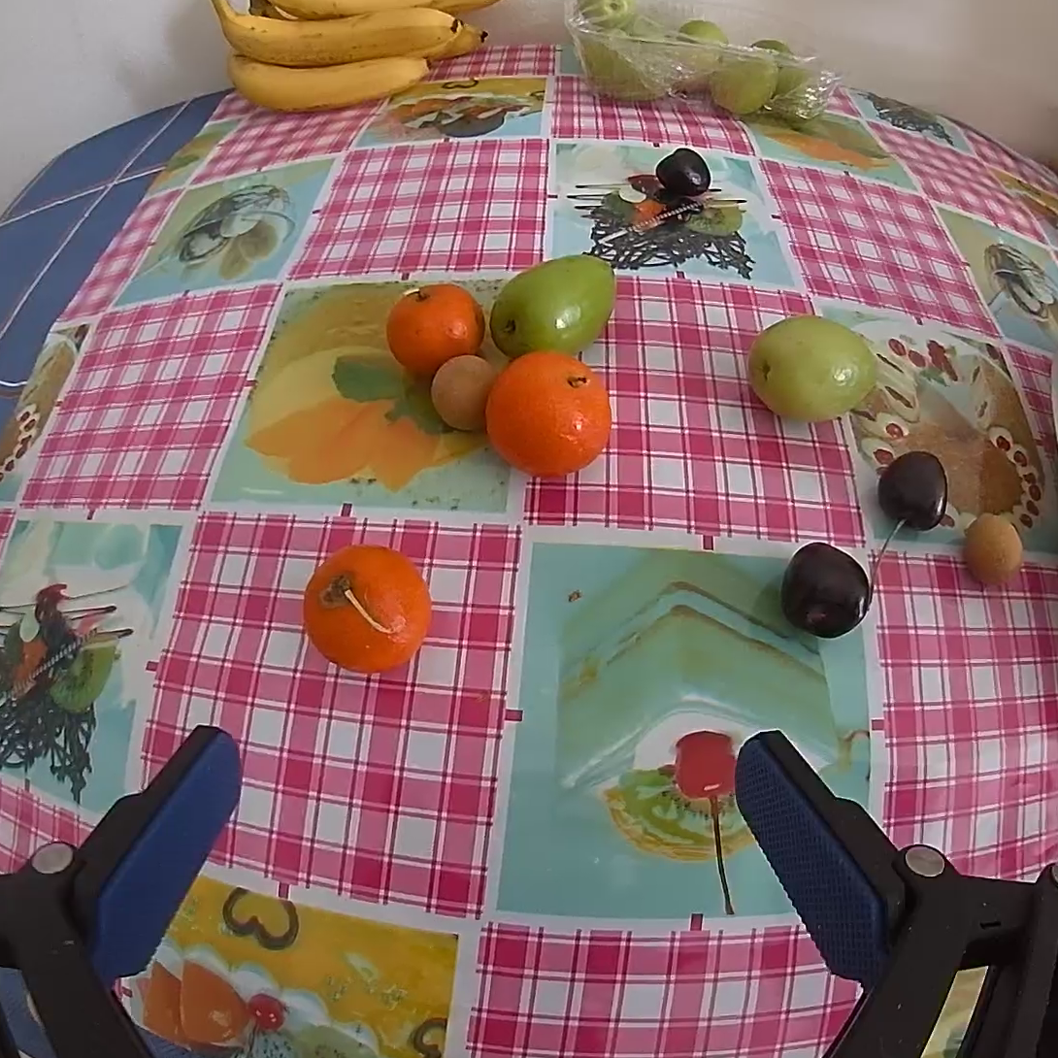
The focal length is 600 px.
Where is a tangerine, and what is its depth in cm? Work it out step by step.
Pixel: (545, 413)
Endpoints: (484, 413), (610, 413)
Size in pixels = 610 - 484 = 126 px
Actual size ≈ 3.9 cm
Depth = focal length * actual size / size in pixels = 600 * 3.9 / 126 = 18.6 cm
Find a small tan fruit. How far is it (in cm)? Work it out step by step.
Pixel: (459, 391)
Endpoints: (452, 427), (469, 355)
Size in pixels = sqrt((469 - 452)^2 + (427 - 355)^2) = 74 px
Actual size ≈ 2.6 cm
Depth = focal length * actual size / size in pixels = 600 * 2.6 / 74 = 21.1 cm
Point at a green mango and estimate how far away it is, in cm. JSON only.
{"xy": [556, 304], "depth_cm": 19.6}
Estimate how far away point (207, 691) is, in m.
0.186
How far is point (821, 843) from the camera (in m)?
0.071
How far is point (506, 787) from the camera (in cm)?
16.5
